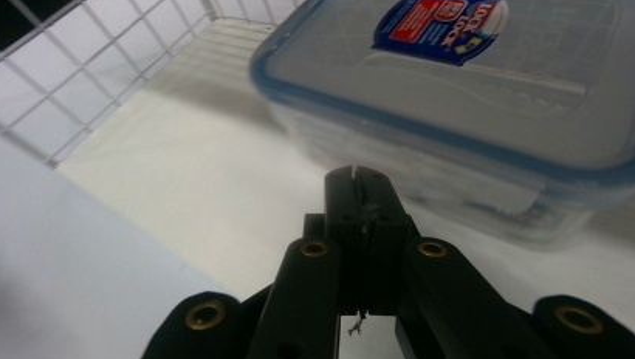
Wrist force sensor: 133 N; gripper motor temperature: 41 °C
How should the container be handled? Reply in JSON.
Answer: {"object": "clear plastic container", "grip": "hold by the rim or sides", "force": "gentle but firm", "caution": "keep it level and avoid squeezing hard enough to bend the plastic"}
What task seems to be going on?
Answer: Possibly reaching for a plastic container
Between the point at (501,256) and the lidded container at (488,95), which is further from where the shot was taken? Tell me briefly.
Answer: The point at (501,256).
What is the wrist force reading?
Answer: The wrist force sensor reads 133 N.
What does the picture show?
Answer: A black robot gripper is in front of a clear plastic container with a blue-edged lid, on a white surface with a white wire grid at the back.
